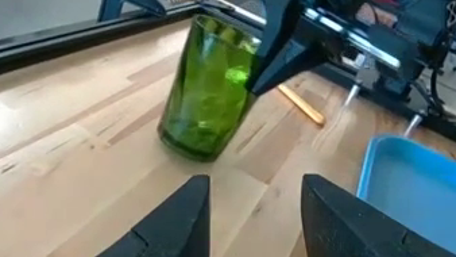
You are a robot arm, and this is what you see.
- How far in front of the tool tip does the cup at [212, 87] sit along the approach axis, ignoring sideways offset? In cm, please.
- 26.4 centimetres
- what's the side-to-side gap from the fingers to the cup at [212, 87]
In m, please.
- left by 0.019 metres
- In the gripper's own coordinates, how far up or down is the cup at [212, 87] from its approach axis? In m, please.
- down by 0.046 metres
